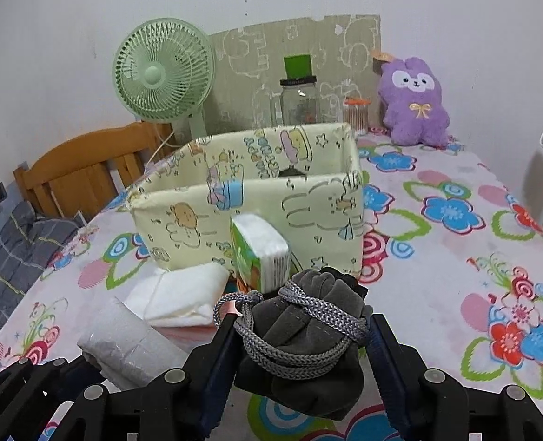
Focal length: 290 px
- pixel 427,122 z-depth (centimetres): 47.1
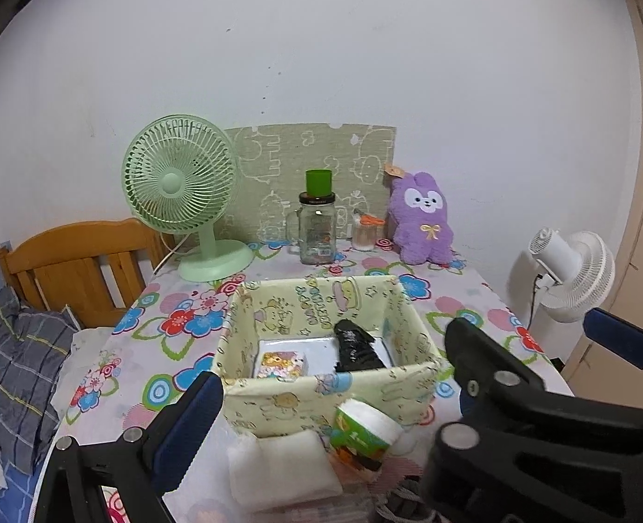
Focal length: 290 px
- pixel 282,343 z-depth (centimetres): 36.5
